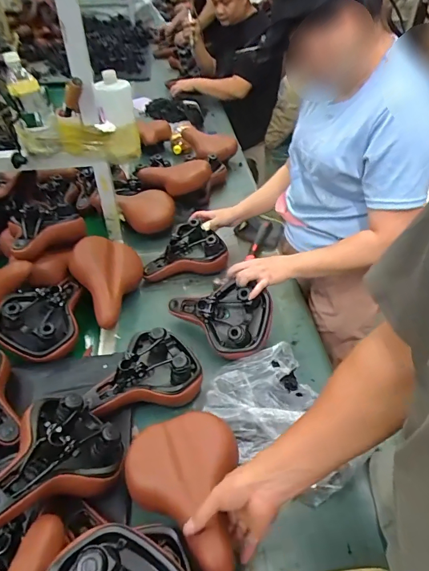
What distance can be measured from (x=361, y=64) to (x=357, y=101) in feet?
0.239

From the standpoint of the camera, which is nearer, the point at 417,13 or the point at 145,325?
the point at 145,325

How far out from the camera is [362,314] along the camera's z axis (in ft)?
3.104

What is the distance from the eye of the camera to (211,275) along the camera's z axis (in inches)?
43.05

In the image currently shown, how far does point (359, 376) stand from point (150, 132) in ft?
4.720

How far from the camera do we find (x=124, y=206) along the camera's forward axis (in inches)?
46.75

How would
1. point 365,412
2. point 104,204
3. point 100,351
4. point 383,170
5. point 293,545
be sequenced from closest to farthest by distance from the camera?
1. point 365,412
2. point 293,545
3. point 383,170
4. point 100,351
5. point 104,204

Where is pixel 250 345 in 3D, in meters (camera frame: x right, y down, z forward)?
(0.080, 0.134, 0.852)

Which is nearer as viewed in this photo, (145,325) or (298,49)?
(298,49)

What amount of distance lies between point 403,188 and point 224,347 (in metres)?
0.479

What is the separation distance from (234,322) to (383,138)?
0.480 m

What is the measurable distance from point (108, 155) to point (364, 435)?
941 millimetres

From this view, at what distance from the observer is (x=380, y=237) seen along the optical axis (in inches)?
29.82

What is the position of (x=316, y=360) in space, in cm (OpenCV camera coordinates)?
(23.3, 17.2, 87.4)

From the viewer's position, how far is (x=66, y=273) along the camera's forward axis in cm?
100.2

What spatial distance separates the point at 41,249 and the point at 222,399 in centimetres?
58.8

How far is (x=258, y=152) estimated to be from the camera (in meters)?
2.391

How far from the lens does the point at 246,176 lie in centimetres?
156.0

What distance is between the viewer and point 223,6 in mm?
2012

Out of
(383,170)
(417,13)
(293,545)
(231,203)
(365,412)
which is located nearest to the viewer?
(365,412)

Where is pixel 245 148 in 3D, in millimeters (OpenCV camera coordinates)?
(187, -840, 2337)

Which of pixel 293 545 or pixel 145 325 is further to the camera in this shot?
pixel 145 325

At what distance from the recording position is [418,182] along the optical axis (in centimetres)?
70.7
